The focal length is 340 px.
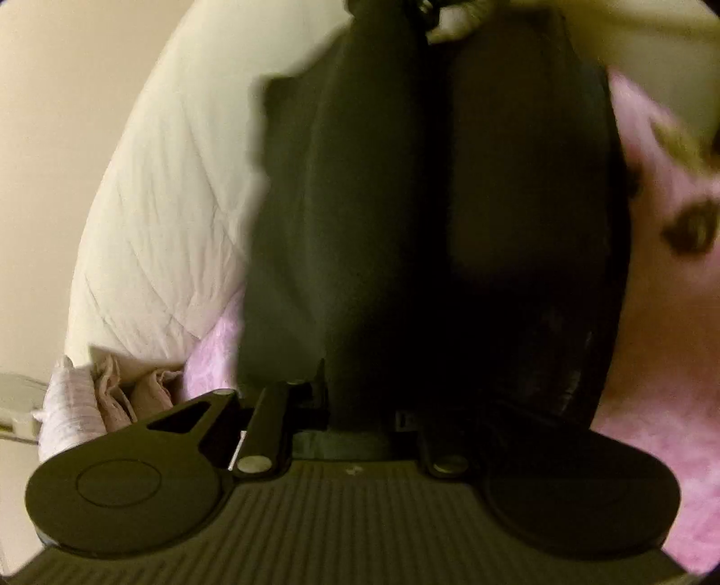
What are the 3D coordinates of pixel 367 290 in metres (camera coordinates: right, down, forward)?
(0.002, -0.003, 0.094)

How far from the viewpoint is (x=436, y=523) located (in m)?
0.05

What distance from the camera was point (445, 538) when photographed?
0.142 feet

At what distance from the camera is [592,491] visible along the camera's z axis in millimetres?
46

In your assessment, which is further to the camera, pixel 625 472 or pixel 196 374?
pixel 196 374

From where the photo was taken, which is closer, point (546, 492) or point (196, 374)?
point (546, 492)

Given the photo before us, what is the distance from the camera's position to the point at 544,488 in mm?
50

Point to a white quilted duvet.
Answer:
[171,216]

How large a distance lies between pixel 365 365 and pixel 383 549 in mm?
58

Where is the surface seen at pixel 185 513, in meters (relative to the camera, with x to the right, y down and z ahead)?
(-0.031, 0.038, 0.045)

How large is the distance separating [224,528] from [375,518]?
0.03 meters

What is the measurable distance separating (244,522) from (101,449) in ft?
0.14

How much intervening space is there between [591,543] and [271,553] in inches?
2.01

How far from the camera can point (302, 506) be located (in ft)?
0.17

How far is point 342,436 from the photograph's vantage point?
9.8 cm

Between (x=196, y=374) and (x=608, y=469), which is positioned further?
(x=196, y=374)

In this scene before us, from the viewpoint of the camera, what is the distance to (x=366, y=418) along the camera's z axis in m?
0.10

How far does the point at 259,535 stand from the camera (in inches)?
1.68
